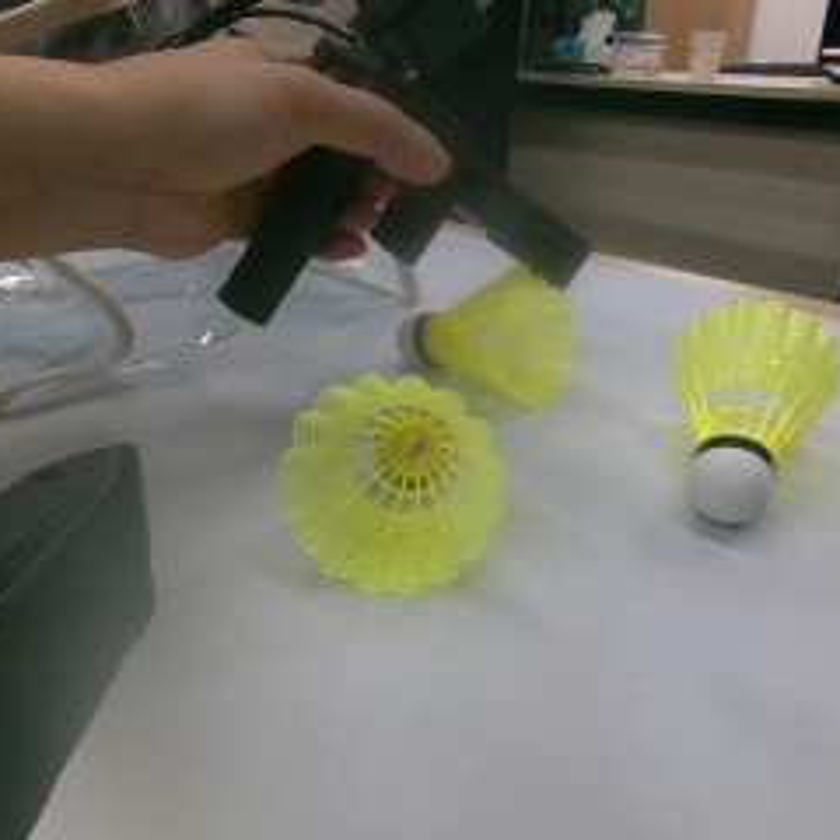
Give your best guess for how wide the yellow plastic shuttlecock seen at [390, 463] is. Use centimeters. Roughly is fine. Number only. 6
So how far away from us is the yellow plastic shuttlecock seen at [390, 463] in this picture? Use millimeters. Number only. 260
